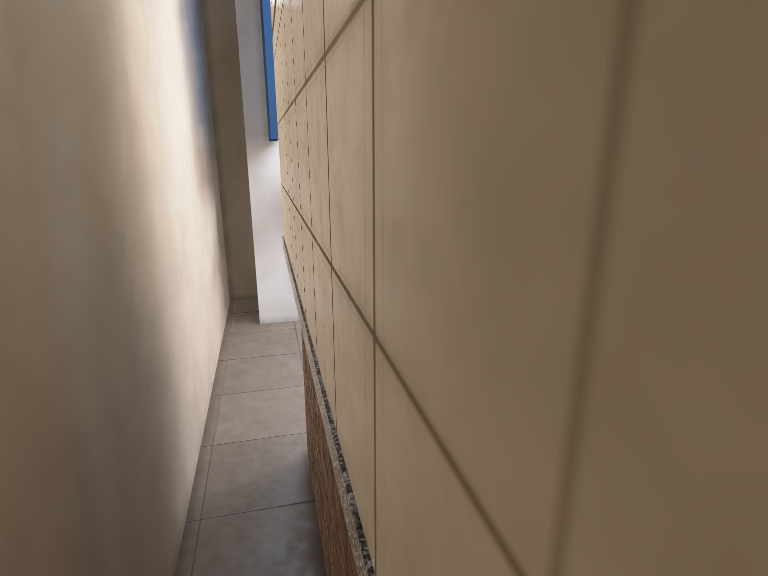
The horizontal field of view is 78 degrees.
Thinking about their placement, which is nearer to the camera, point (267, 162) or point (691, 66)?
point (691, 66)

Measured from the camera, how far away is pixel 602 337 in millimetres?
94

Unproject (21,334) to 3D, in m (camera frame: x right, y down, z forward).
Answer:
(-0.507, 0.065, 0.662)

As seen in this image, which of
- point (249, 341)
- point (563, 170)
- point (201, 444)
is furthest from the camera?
point (249, 341)

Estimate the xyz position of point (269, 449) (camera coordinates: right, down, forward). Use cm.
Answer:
(-49.5, 69.9, 204.8)

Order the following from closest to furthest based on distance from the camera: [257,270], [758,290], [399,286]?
[758,290], [399,286], [257,270]

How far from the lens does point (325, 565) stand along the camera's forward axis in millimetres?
1463

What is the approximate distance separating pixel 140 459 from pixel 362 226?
1.142 m

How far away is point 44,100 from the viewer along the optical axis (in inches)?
30.85

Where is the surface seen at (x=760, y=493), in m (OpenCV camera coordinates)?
(0.052, 0.028, 0.065)

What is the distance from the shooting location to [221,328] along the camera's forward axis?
324.3 centimetres

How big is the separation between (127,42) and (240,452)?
5.127ft

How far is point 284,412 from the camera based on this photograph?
2.336 metres

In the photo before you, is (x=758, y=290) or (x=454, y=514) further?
(x=454, y=514)

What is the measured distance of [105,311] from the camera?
1002 mm

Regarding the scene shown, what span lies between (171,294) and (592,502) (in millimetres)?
1772

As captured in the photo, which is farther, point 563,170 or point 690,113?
point 563,170

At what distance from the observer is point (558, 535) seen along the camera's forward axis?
11.4 cm

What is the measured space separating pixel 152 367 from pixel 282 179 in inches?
27.51

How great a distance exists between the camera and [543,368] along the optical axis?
4.56 inches

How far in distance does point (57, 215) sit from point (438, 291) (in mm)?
853

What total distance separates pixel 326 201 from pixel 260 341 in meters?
2.848

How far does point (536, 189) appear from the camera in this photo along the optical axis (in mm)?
113
